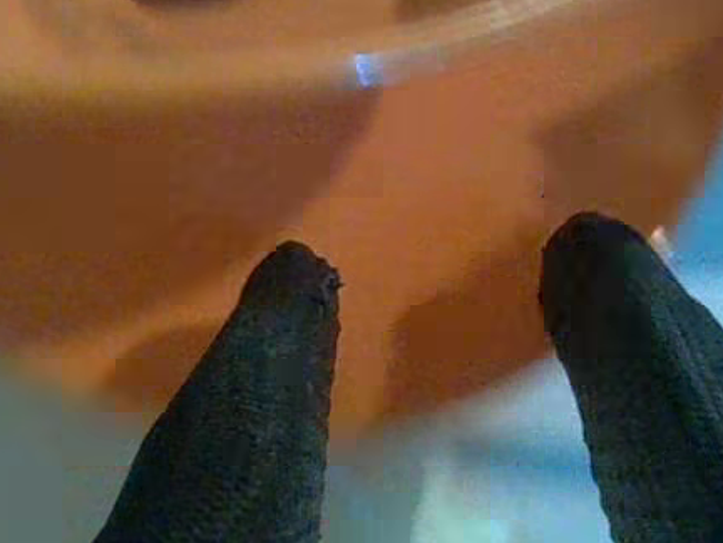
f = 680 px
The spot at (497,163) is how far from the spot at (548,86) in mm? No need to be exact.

19 mm

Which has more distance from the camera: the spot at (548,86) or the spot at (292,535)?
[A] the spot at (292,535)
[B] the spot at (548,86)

[B] the spot at (548,86)

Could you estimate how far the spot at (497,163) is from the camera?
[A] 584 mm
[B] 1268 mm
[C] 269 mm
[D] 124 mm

[D] 124 mm

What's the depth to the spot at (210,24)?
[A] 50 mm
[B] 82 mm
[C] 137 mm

[C] 137 mm

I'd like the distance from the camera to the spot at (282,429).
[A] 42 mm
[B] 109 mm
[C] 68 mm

[C] 68 mm

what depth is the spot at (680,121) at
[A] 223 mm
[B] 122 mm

[B] 122 mm

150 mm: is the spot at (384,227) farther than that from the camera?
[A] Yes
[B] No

[B] No

